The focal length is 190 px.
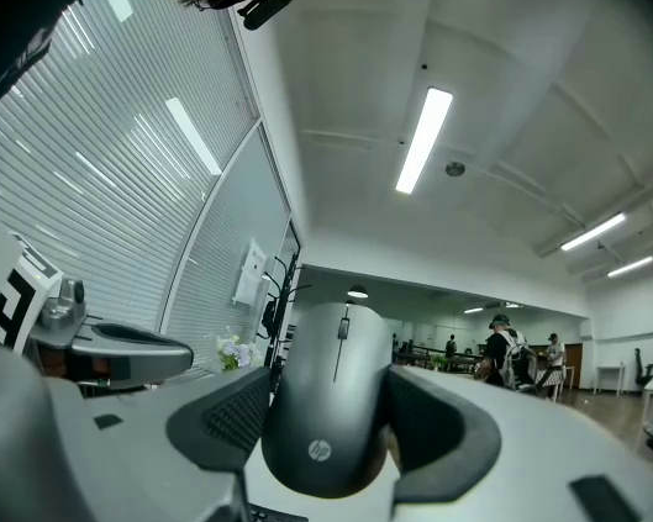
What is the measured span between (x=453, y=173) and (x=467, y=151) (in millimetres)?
995

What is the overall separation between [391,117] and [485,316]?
5.408 m

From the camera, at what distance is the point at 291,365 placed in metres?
0.089

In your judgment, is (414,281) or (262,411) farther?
(414,281)

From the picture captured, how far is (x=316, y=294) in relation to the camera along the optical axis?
209.13 inches

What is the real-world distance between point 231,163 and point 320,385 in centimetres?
113.2

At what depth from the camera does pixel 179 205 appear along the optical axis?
2.200 feet

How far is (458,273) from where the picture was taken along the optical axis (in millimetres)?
2817

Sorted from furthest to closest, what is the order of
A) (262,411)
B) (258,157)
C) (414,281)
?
1. (414,281)
2. (258,157)
3. (262,411)

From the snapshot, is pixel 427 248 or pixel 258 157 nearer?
pixel 258 157

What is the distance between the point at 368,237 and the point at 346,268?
2.199 feet

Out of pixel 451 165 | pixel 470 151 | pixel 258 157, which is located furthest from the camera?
pixel 470 151

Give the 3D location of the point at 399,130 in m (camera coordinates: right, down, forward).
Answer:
(0.882, -1.625, 1.980)

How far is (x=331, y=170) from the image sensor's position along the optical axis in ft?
9.262

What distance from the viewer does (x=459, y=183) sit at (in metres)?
2.423

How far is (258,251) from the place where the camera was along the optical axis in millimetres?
1432

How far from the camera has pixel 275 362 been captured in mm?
1238

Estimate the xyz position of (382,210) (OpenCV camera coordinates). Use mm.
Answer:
(997, -924, 3259)

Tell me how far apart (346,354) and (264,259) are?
157.4 cm

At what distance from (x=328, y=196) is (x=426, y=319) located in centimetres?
396.6

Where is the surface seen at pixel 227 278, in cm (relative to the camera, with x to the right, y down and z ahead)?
(-63.3, 10.3, 110.8)

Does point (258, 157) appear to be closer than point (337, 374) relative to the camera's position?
No

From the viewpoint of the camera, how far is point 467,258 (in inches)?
113.61
